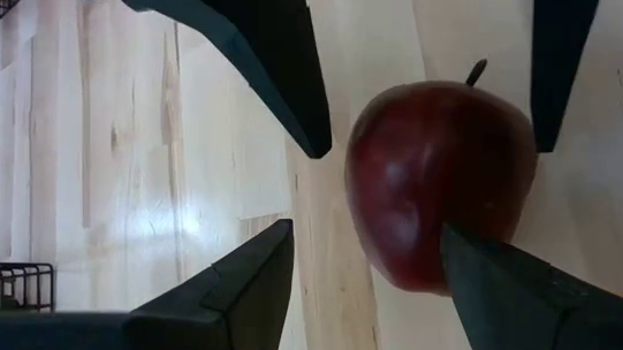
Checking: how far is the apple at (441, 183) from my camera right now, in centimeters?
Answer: 11.0 centimeters
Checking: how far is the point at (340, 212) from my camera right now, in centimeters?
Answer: 19.7 centimeters
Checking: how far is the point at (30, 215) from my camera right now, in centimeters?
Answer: 38.3 centimeters
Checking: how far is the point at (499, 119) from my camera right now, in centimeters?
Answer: 11.2 centimeters
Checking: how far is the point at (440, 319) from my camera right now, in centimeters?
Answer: 16.5 centimeters
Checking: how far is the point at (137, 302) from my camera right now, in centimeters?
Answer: 28.0 centimeters
